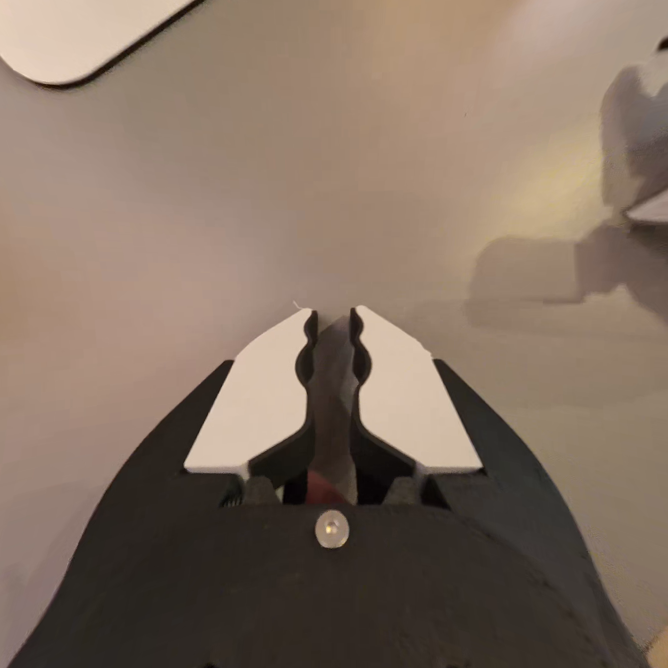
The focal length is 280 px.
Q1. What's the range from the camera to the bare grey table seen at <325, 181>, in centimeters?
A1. About 15.3 centimeters from the camera.

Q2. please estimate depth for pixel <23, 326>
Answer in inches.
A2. 5.5 inches.

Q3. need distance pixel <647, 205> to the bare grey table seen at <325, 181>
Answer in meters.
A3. approx 0.165 meters

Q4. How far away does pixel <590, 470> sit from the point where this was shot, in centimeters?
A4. Pixel <590, 470> sits about 14.6 centimeters away.

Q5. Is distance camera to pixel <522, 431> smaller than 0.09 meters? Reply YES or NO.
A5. NO

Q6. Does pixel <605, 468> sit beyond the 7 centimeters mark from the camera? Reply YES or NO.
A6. YES

